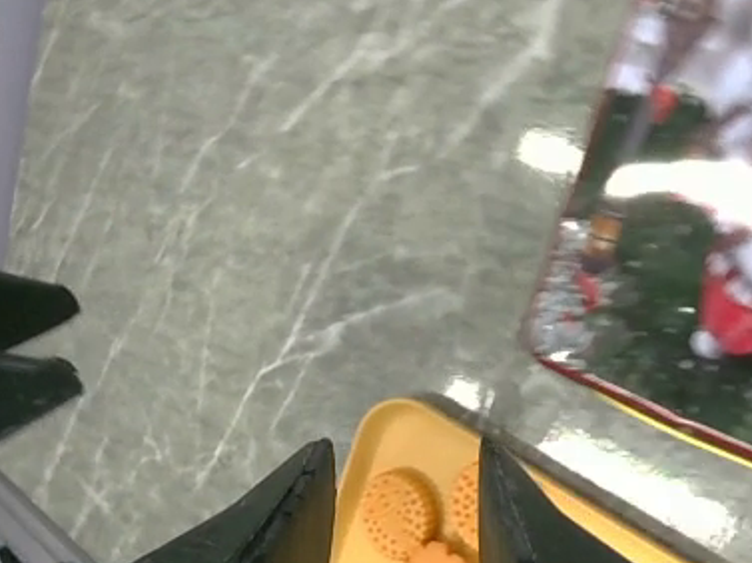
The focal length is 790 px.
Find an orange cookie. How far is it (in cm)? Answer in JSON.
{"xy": [399, 500], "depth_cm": 42.0}
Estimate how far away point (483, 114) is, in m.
0.397
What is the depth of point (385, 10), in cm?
43.0
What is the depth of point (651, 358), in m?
0.287
